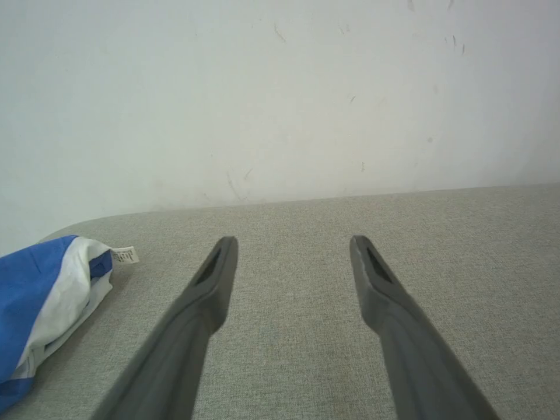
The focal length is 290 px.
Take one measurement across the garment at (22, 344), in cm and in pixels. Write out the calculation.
Real size ≈ 12.3 cm
Edges: (22, 249), (22, 396)
Size in the image = 396 - 249 = 147 px
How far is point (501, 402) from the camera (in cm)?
18.9
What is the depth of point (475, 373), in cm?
20.4
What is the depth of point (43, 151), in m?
0.527
